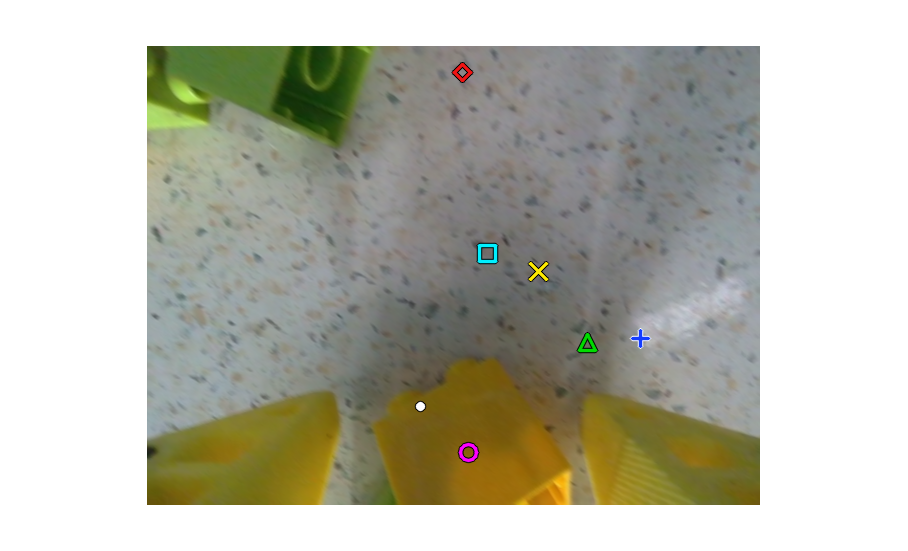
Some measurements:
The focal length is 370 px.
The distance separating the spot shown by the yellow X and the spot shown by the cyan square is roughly 1.3cm.
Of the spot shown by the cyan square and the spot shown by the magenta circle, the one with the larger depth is the spot shown by the cyan square.
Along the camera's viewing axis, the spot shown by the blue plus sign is 9.2cm out.
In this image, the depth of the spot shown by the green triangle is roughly 9.3cm.
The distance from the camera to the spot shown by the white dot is 8.2cm.
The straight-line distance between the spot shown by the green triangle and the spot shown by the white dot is 4.4cm.
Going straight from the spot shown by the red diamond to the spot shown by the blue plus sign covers 7.7cm.
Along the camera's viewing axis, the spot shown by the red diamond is 8.7cm out.
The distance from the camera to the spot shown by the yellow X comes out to 9.2cm.
